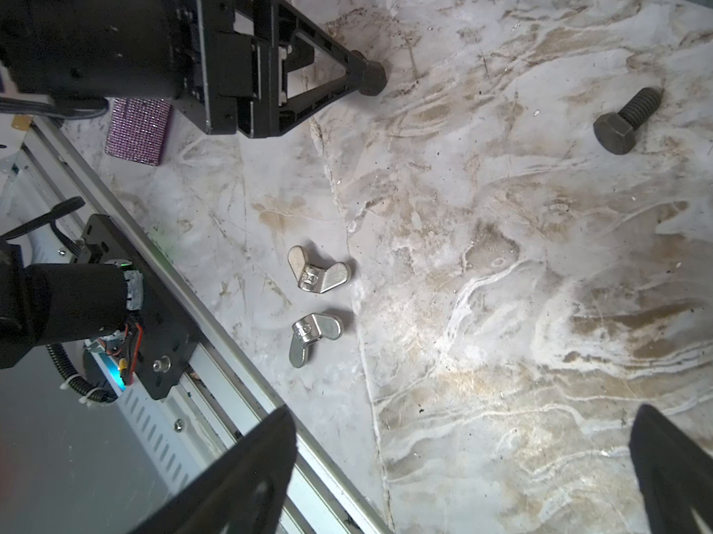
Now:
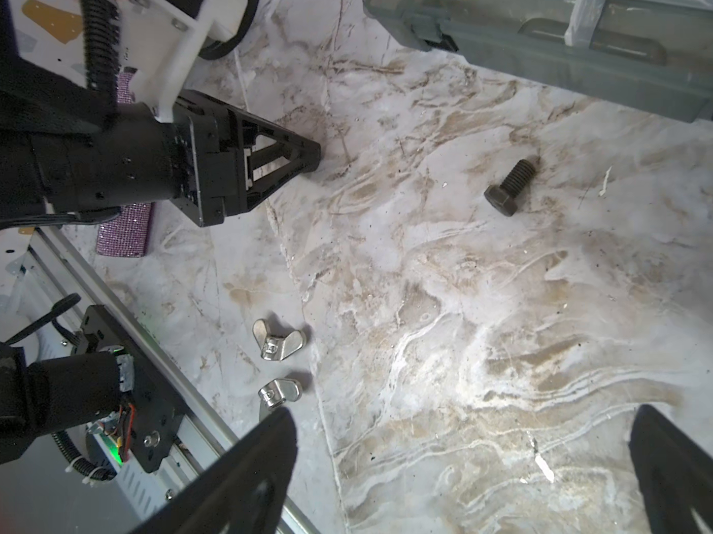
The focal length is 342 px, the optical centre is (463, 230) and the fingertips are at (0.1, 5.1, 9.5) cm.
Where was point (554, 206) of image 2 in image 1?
[677, 148]
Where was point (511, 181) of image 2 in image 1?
[633, 111]
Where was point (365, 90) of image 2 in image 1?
out of view
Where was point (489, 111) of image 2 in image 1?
[602, 30]
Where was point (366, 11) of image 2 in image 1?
out of view
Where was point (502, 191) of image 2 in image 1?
[624, 120]
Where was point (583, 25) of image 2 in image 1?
out of view
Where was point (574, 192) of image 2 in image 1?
[705, 134]
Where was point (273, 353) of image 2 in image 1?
[313, 284]
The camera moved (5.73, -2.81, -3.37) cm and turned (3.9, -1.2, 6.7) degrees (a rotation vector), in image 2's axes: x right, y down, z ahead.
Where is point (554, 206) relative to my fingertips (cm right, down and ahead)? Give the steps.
Same point in image 1: (677, 148)
Lens distortion: small
With the camera's turn undone = (677, 148) rotated by (-3.9, 1.2, -6.7) degrees = (674, 147)
Shift in x = 674 - 554 = 120 px
Pixels from centre = 674 - 463 = 211 px
Depth = (focal length * move right - pixels from centre * move ahead) / shift = (342 * 5.73 - 211 * (-3.37)) / 120 = (1959.66 - (-711.07)) / 120 = 2670.73 / 120 = 22.3 cm
Right of the camera = (x - centre x) * depth / focal length = (554 - 463) * 22.3 / 342 = 5.9 cm
Down from the camera = (y - centre y) * depth / focal length = (206 - 230) * 22.3 / 342 = -1.6 cm
From the fingertips = (right, down, depth) - fingertips = (5.9, -1.6, 22.3) - (0.1, 5.1, 9.5) = (5.8, -6.7, 12.8) cm
Is that point where the fingertips would close? no
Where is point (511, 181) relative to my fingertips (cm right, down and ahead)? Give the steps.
Same point in image 1: (633, 111)
Lens distortion: small
With the camera's turn undone = (633, 111) rotated by (-3.9, 1.2, -6.7) degrees = (624, 116)
Shift in x = 624 - 511 = 113 px
Pixels from centre = 624 - 463 = 161 px
Depth = (focal length * move right - pixels from centre * move ahead) / shift = (342 * 5.73 - 161 * (-3.37)) / 113 = (1959.66 - (-542.57)) / 113 = 2502.23 / 113 = 22.1 cm
Right of the camera ~ 3.1 cm
Down from the camera ~ -2.9 cm
From the fingertips = (right, down, depth) - fingertips = (3.1, -2.9, 22.1) - (0.1, 5.1, 9.5) = (3.0, -8.0, 12.6) cm
Is that point where the fingertips would close? no
